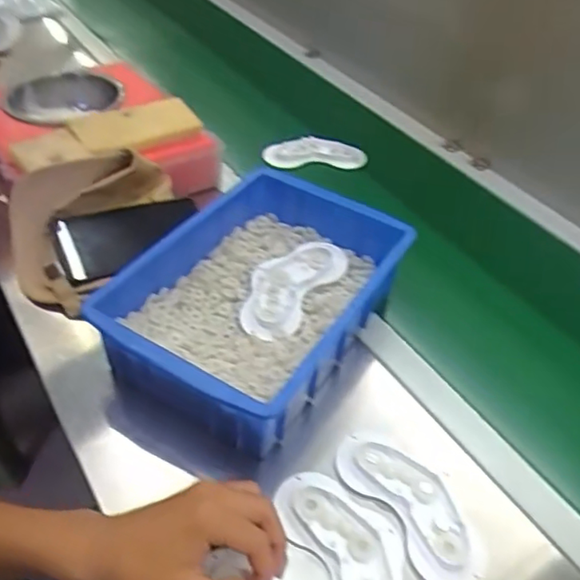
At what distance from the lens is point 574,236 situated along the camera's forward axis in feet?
2.638

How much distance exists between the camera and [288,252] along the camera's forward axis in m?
0.693

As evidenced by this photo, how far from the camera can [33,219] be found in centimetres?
68.5

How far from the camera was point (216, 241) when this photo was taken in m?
0.691

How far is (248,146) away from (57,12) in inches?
24.29

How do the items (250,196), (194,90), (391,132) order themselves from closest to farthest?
(250,196)
(391,132)
(194,90)

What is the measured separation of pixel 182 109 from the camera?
81.7cm

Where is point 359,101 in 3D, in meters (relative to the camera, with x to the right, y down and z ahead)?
(0.129, -0.351, 1.105)

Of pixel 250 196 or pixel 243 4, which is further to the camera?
pixel 243 4

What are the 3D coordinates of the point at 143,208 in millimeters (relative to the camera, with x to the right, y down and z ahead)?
(-179, -100, 722)

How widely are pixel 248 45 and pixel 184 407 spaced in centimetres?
106.3

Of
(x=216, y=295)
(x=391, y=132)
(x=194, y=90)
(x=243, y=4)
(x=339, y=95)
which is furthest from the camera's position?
(x=243, y=4)

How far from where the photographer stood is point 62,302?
2.134 ft

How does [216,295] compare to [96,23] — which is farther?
[96,23]

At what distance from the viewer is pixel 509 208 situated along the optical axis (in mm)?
859

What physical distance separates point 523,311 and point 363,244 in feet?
0.670

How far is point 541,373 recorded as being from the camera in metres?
0.671

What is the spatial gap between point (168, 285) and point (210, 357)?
0.116 meters

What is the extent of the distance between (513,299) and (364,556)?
373 millimetres

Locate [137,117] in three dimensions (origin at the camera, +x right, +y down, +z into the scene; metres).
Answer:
(-0.210, -0.238, 0.813)

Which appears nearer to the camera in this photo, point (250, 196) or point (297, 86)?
point (250, 196)

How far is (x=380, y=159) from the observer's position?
1014mm

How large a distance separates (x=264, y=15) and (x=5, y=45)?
27.55 inches
